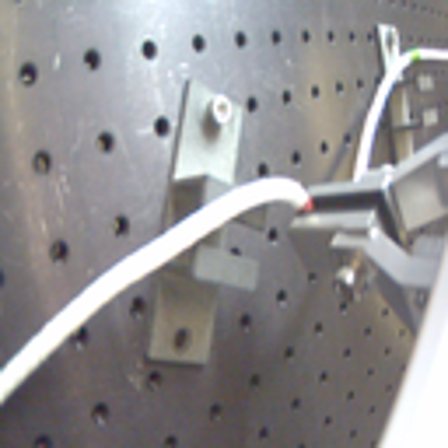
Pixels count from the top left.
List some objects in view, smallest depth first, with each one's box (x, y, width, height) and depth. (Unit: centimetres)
metal bracket: [147, 80, 112, 284], 15.5 cm
metal bolt: [210, 94, 21, 32], 15.5 cm
white cable: [354, 49, 94, 133], 24.9 cm
metal bracket: [378, 24, 35, 137], 25.4 cm

